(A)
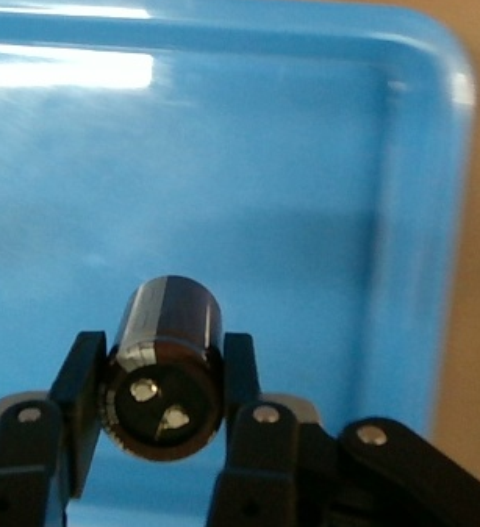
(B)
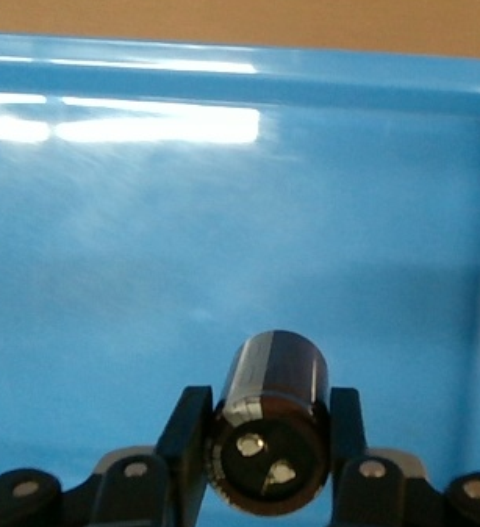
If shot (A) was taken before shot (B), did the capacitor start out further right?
No
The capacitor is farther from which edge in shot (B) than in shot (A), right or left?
Left
